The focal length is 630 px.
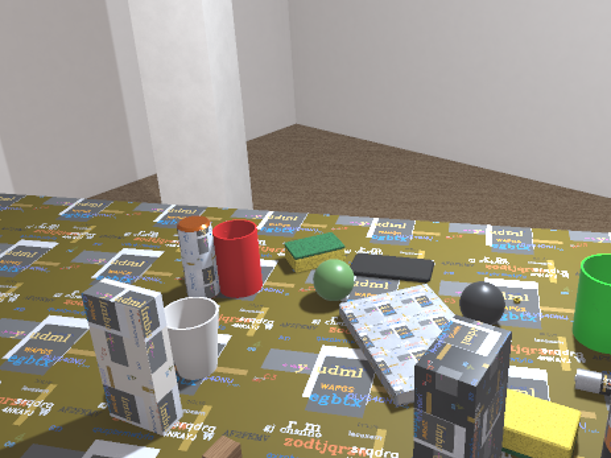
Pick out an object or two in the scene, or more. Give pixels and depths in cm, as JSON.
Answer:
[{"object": "phone", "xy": [392, 267], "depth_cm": 109.2}, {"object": "sponge", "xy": [540, 430], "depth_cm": 69.9}, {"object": "box", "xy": [133, 354], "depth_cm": 74.6}, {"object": "mug", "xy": [238, 258], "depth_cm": 102.0}]

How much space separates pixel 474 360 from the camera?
60.9 cm

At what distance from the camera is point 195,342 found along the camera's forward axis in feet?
2.762

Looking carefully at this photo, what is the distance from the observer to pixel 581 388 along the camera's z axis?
794 millimetres

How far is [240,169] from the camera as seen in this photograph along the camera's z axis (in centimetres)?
236.7

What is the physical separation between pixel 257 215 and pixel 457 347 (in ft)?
2.490

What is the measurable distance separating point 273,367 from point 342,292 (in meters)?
0.172

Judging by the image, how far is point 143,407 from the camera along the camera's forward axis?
0.783 metres

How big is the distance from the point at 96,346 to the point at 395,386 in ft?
1.203

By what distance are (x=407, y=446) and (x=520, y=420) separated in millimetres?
133

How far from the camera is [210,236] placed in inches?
39.86

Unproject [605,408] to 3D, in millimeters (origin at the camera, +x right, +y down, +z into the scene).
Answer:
(370, 222, 771)

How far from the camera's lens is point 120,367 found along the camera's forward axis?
30.32 inches

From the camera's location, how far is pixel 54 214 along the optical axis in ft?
4.587

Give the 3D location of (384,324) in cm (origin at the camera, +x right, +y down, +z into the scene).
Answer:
(11.6, 13.8, 92.5)
